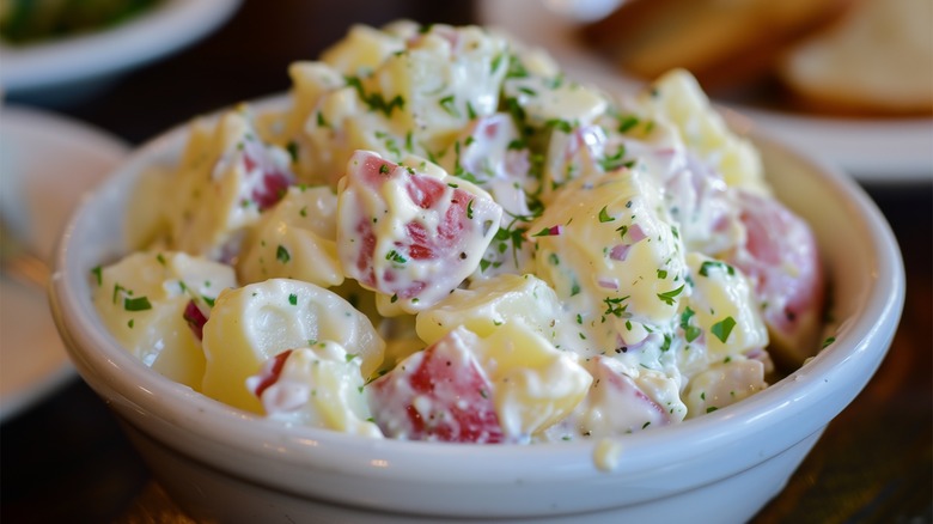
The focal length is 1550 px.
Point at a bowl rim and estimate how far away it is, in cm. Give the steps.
Location: (438, 454)
Endpoints: (79, 370), (880, 358)
Apparent span = sqrt((880 - 79)**2 + (370 - 358)**2) = 801 px
Physical span ~ 13.5 cm
Depth = focal length * physical span / apparent span = 1550 * 13.5 / 801 = 26.1 cm
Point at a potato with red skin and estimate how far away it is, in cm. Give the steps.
Location: (782, 274)
Endpoints: (758, 195), (805, 358)
Apparent span = sqrt((805 - 758)**2 + (358 - 195)**2) = 170 px
Physical span ~ 3.5 cm
Depth = focal length * physical span / apparent span = 1550 * 3.5 / 170 = 31.9 cm
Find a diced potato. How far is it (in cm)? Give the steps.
Location: (279, 331)
Endpoints: (205, 351), (363, 315)
Apparent span = sqrt((363 - 205)**2 + (351 - 315)**2) = 162 px
Physical span ~ 2.9 cm
Depth = focal length * physical span / apparent span = 1550 * 2.9 / 162 = 27.7 cm
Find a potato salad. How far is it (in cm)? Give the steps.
Location: (467, 248)
Endpoints: (102, 266), (819, 266)
Apparent span = 819 - 102 = 717 px
Physical span ~ 13.5 cm
Depth = focal length * physical span / apparent span = 1550 * 13.5 / 717 = 29.2 cm
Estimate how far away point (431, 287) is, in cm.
27.6
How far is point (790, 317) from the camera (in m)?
0.314
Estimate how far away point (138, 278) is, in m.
0.305
